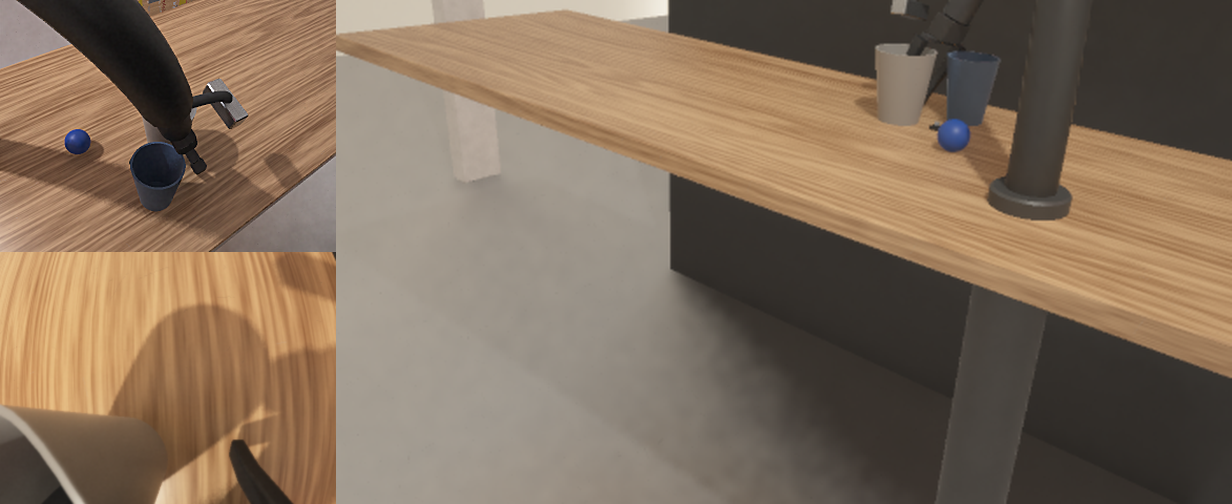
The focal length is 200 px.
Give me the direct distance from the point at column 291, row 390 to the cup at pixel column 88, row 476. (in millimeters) 128
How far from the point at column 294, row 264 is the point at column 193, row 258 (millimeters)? 83
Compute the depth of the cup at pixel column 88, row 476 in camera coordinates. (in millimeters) 42
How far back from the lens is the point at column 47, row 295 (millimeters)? 182
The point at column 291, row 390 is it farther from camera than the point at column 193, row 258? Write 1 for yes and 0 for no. 0
